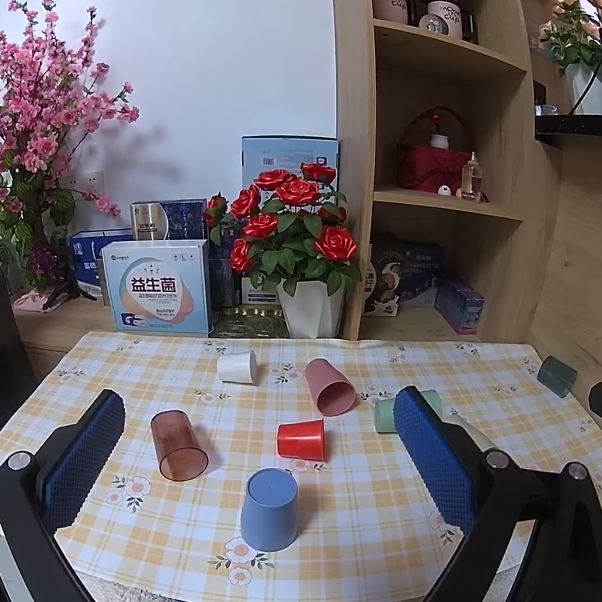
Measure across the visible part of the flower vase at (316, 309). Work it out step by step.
Real size ≈ 13.9 cm
Edge pixels: (283, 309), (342, 309)
Apparent size = 342 − 283 = 59 px
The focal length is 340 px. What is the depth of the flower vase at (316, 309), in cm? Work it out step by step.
Distance from the camera = focal length × real size / apparent size = 340 × 13.9 / 59 = 80.1 cm
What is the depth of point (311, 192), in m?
0.58
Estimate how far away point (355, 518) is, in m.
0.36
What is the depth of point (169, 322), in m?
0.88
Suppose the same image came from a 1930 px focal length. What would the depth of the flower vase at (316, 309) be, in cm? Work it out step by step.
Distance from the camera = focal length × real size / apparent size = 1930 × 13.9 / 59 = 454.7 cm
